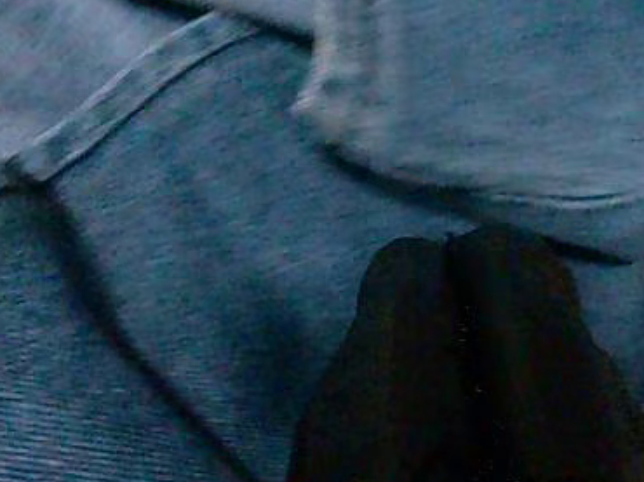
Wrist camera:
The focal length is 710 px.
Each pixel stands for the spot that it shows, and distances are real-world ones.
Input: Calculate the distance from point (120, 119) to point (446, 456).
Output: 7.2 cm
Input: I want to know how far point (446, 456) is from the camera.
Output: 6.1 cm
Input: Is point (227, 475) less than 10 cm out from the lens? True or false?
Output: true
